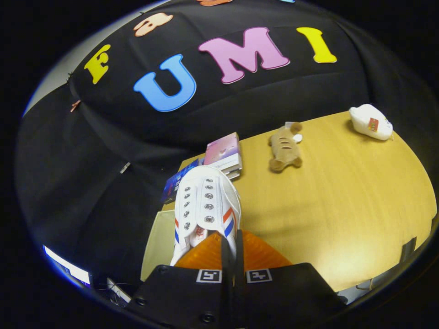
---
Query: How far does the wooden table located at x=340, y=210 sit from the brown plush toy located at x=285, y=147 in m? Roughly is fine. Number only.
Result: 0.30
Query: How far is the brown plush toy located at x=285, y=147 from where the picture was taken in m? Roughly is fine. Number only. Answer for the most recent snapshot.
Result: 0.48
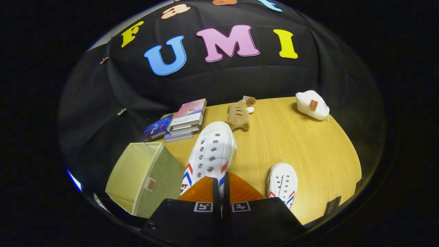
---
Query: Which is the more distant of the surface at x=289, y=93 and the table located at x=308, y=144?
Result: surface at x=289, y=93
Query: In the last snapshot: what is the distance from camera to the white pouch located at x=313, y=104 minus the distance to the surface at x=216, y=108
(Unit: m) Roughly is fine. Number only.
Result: -0.37
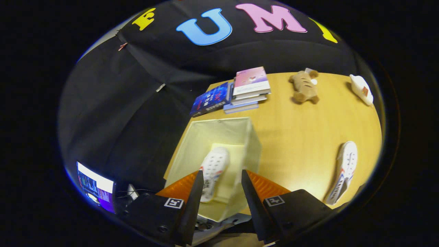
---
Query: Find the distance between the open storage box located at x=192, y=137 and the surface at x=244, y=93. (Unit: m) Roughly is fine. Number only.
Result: 0.28
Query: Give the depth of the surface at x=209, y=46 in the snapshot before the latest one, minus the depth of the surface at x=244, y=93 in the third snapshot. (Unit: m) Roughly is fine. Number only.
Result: 0.08
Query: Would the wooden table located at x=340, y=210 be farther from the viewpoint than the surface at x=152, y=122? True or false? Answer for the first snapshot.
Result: false
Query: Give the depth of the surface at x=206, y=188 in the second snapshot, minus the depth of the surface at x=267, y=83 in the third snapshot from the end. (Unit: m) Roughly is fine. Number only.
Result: -0.48
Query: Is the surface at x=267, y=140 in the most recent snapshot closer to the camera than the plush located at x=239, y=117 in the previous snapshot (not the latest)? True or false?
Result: true
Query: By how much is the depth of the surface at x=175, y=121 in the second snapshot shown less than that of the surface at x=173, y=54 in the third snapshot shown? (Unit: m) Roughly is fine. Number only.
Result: 0.09
